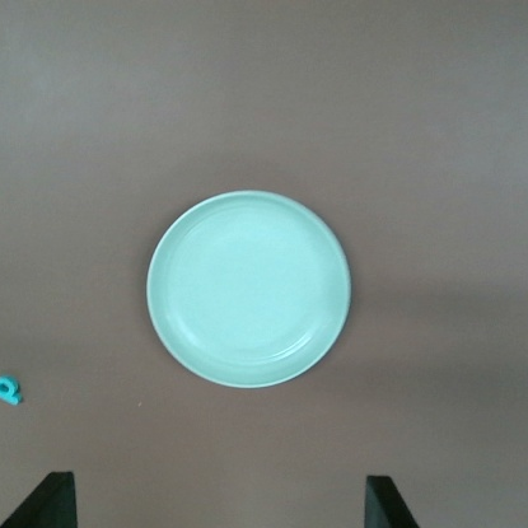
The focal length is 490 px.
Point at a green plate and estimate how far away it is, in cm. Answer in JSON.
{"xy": [250, 279], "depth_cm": 50.2}
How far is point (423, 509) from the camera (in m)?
0.573
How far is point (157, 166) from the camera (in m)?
0.481
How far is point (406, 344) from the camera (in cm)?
52.2
